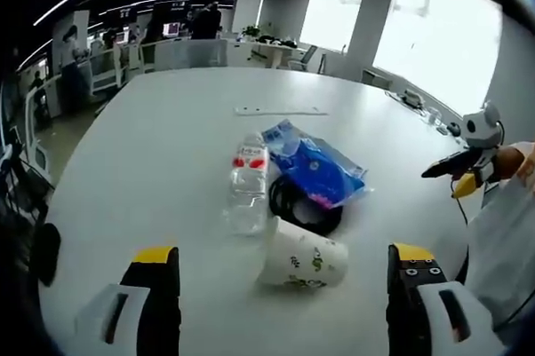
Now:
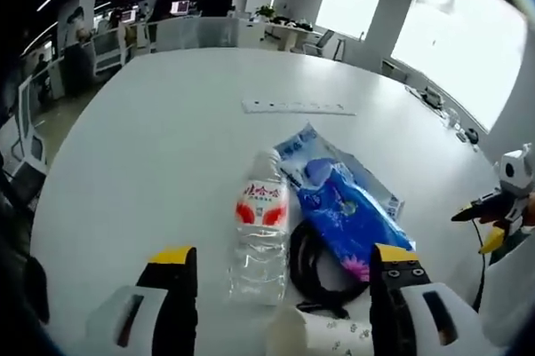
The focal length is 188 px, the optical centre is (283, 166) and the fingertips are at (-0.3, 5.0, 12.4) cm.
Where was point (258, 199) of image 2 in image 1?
[246, 155]
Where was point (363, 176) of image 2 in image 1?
[331, 153]
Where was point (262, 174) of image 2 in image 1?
[249, 141]
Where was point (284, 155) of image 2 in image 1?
[266, 140]
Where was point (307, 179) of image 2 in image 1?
[284, 155]
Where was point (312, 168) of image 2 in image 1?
[287, 145]
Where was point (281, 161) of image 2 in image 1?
[263, 142]
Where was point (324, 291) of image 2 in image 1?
[300, 223]
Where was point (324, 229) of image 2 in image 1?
[296, 178]
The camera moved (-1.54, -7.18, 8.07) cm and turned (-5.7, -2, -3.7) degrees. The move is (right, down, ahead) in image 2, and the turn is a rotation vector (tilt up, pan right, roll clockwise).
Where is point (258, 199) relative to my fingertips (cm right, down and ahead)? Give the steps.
Match in image 1: (246, 155)
Lens distortion: small
Corrected for the turn = (246, 155) rotated by (5.7, 2, 3.7) degrees = (254, 134)
Shift in y = 134 - 199 = -65 px
Pixels from centre = 134 - 166 = -32 px
Depth = (focal length * move down - pixels from centre * move ahead) / shift = (188 * (-7.18) - (-32) * 8.07) / (-65) = (-1349.84 - (-258.24)) / (-65) = -1091.6 / (-65) = 16.8 cm
Right of the camera = (x - centre x) * depth / focal length = (258 - 283) * 16.8 / 188 = -2.2 cm
Down from the camera = (y - centre y) * depth / focal length = (199 - 166) * 16.8 / 188 = 2.9 cm
From the fingertips = (right, down, depth) - fingertips = (-2.2, 2.9, 16.8) - (-0.3, 5.0, 12.4) = (-1.9, -2.1, 4.4) cm
Between the fingers? no
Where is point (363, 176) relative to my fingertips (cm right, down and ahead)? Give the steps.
Match in image 1: (331, 153)
Lens distortion: small
Corrected for the turn = (331, 153) rotated by (5.7, 2, 3.7) degrees = (340, 137)
Shift in y = 137 - 176 = -39 px
Pixels from centre = 137 - 166 = -29 px
Depth = (focal length * move down - pixels from centre * move ahead) / shift = (188 * (-7.18) - (-29) * 8.07) / (-39) = (-1349.84 - (-234.03)) / (-39) = -1115.81 / (-39) = 28.6 cm
Right of the camera ≈ 12.9 cm
Down from the camera ≈ 1.7 cm
From the fingertips = (right, down, depth) - fingertips = (12.9, 1.7, 28.6) - (-0.3, 5.0, 12.4) = (13.2, -3.3, 16.2) cm
Between the fingers? no
